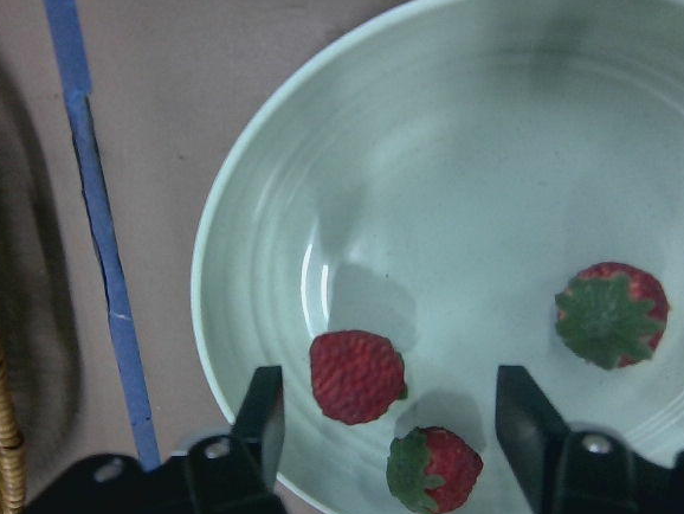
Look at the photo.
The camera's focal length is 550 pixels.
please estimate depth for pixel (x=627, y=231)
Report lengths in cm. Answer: 17
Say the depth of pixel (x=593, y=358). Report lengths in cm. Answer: 17
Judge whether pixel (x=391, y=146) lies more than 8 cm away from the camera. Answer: Yes.
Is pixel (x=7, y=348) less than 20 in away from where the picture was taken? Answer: Yes.
